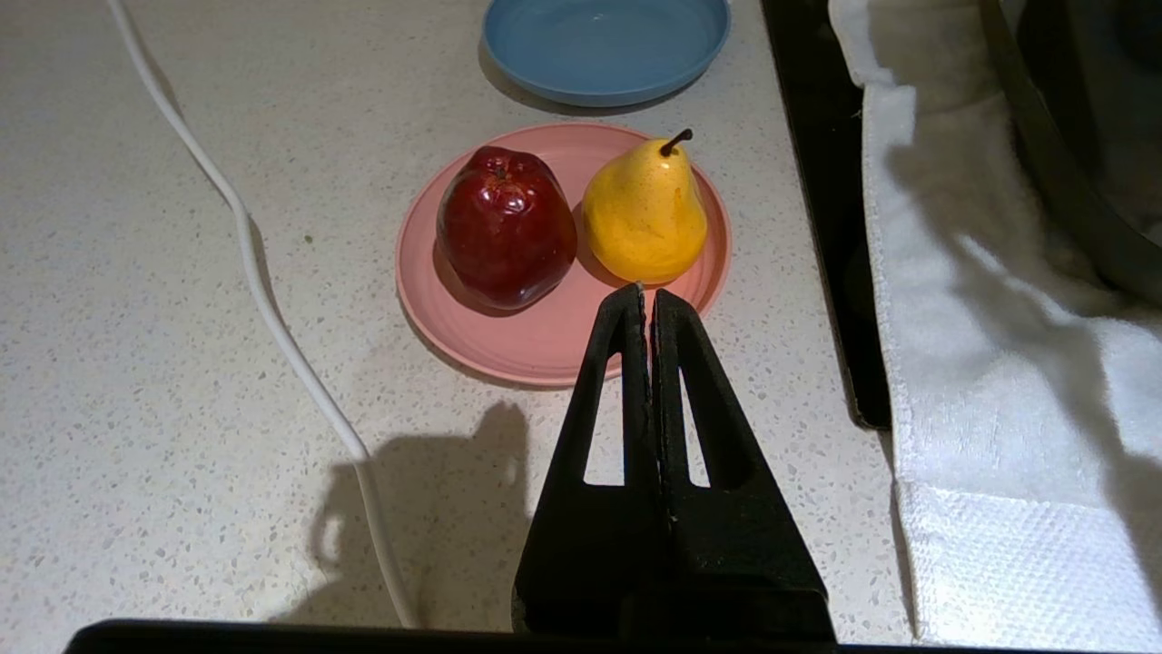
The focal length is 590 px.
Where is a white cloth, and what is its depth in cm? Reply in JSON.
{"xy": [1022, 351], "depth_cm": 30.5}
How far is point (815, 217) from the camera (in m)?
0.373
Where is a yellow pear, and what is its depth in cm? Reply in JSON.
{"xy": [643, 203], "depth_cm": 29.2}
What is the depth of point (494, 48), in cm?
46.2
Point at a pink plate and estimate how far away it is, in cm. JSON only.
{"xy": [522, 346], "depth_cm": 32.6}
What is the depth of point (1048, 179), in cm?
31.8
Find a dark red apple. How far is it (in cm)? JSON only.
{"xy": [506, 232], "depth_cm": 28.1}
